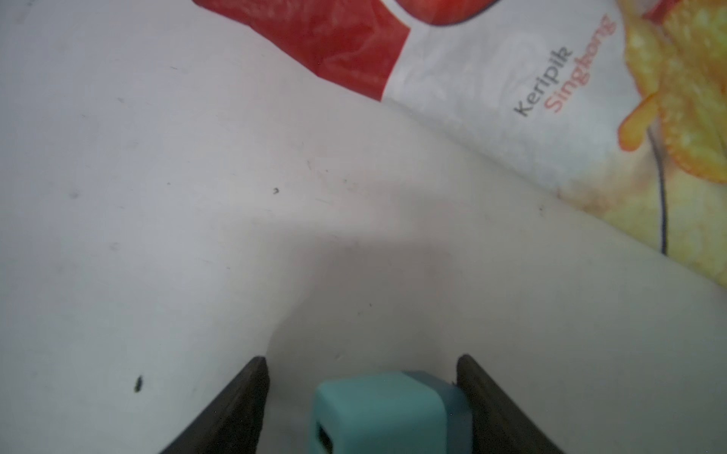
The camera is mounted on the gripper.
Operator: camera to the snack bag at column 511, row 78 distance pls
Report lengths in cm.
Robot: 8.7 cm
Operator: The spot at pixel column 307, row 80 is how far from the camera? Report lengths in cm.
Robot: 12.4 cm
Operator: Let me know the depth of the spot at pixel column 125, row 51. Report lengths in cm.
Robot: 12.1 cm
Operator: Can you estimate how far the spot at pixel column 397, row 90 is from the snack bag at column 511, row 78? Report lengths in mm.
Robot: 40 mm
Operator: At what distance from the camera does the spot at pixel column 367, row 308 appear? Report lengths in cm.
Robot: 10.6 cm
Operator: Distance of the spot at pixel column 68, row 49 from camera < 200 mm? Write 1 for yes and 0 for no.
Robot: 1
